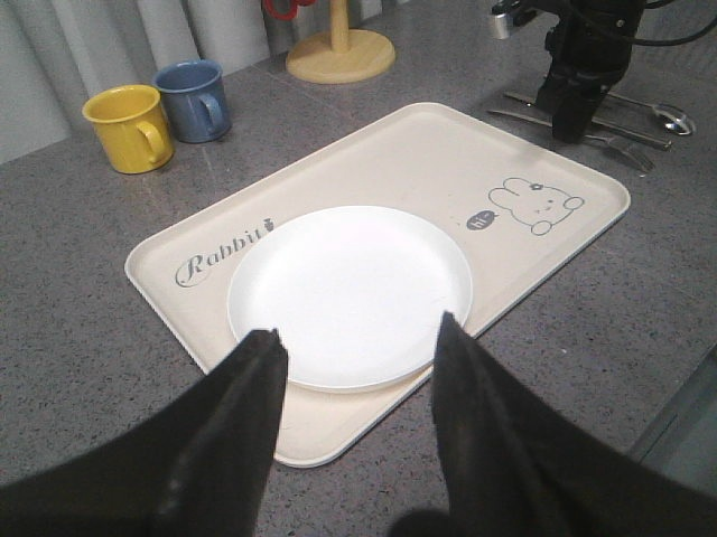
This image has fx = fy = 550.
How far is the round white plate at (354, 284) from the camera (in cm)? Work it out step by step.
Actual size ≈ 17.8 cm
Edge pixels: (229, 298), (471, 298)
Apparent size = 471 − 229 = 242 px
Depth = focal length × actual size ÷ apparent size = 550 × 17.8 ÷ 242 = 40.5 cm
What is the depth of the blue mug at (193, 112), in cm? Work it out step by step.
Actual size ≈ 9.2 cm
Edge pixels: (184, 62), (199, 142)
Apparent size = √((199 − 184)² + (142 − 62)²) = 81 px
Depth = focal length × actual size ÷ apparent size = 550 × 9.2 ÷ 81 = 62.5 cm
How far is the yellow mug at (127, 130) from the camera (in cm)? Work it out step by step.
Actual size ≈ 9.2 cm
Edge pixels: (117, 88), (138, 172)
Apparent size = √((138 − 117)² + (172 − 88)²) = 87 px
Depth = focal length × actual size ÷ apparent size = 550 × 9.2 ÷ 87 = 58.2 cm
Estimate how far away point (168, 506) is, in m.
0.06
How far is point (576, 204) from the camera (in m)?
0.49
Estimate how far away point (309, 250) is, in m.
0.46
